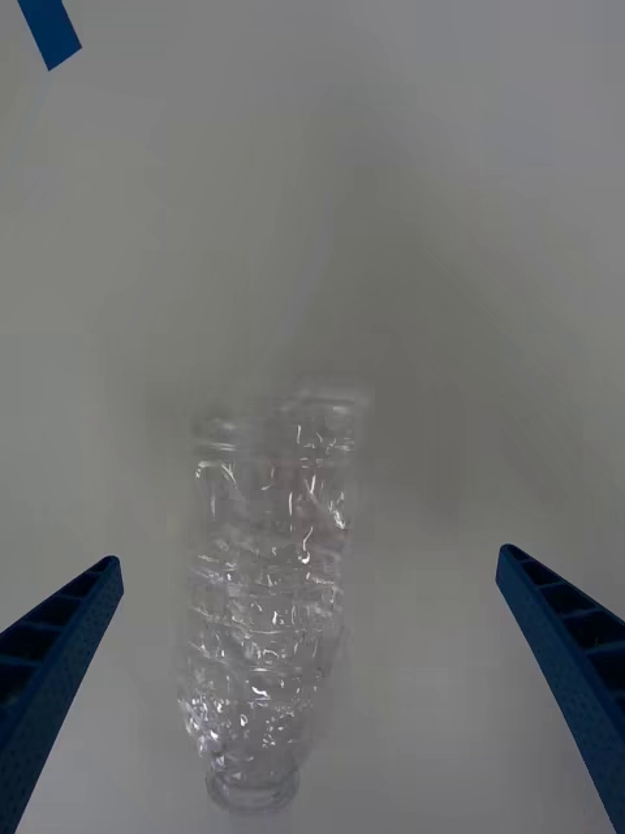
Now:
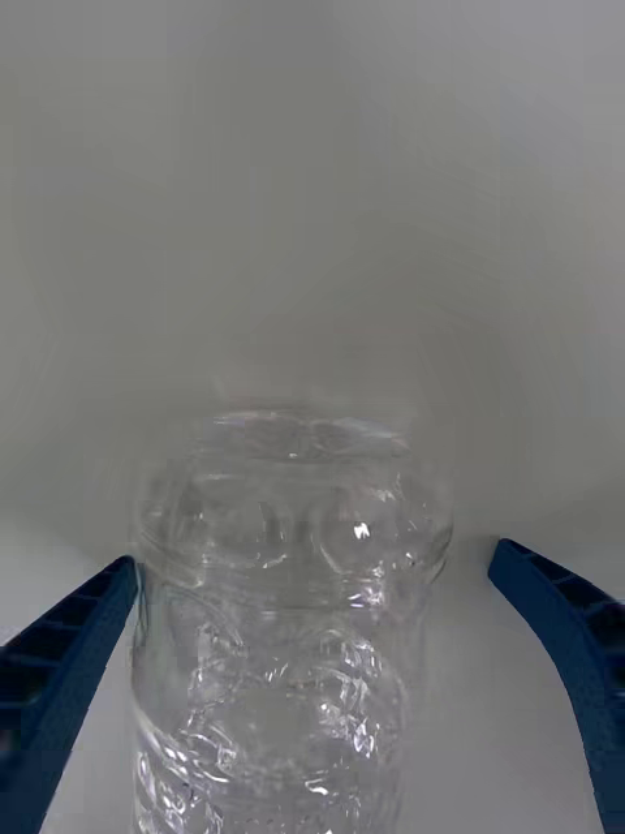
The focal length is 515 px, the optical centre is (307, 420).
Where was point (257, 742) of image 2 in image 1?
[263, 636]
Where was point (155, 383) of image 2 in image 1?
[206, 387]
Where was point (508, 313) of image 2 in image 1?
[421, 336]
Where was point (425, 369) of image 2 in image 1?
[370, 373]
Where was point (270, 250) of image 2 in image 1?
[275, 305]
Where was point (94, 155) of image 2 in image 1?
[177, 256]
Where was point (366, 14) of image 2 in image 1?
[329, 174]
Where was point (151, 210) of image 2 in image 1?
[208, 285]
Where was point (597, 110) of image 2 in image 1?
[465, 216]
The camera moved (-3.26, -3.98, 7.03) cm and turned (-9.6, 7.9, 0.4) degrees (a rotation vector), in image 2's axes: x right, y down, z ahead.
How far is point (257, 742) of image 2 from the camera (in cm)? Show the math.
Match in image 1: (263, 636)
Lens distortion: small
Without the rotation = (263, 636) rotated by (9.6, -7.9, -0.4) degrees = (196, 544)
Disparity in y = 544 − 742 = -198 px
Pixels from centre = 544 − 420 = 124 px
Depth = (focal length × move down − pixels from centre × move ahead) / disparity = (515 × (-3.98) − 124 × 7.03) / (-198) = (-2049.7 − 871.72) / (-198) = -2921.42 / (-198) = 14.8 cm
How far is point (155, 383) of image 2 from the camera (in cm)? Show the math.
Match in image 1: (206, 387)
Lens distortion: small
Without the rotation = (206, 387) rotated by (9.6, -7.9, -0.4) degrees = (125, 296)
Disparity in y = 296 − 383 = -87 px
Pixels from centre = 296 − 420 = -124 px
Depth = (focal length × move down − pixels from centre × move ahead) / disparity = (515 × (-3.98) − (-124) × 7.03) / (-87) = (-2049.7 − (-871.72)) / (-87) = -1177.98 / (-87) = 13.5 cm
